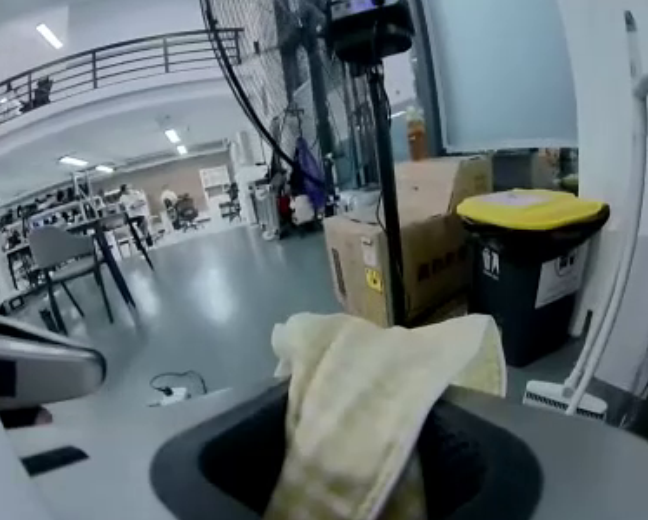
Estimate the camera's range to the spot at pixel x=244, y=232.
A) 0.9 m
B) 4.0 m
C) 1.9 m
B
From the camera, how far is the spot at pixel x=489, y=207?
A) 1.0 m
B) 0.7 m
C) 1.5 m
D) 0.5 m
B
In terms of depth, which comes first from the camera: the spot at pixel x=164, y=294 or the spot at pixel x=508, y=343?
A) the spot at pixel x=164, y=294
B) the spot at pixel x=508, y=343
B
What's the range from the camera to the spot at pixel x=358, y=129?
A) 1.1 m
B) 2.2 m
B
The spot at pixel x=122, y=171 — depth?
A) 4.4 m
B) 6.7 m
A
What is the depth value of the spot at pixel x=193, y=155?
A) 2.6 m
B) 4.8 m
B
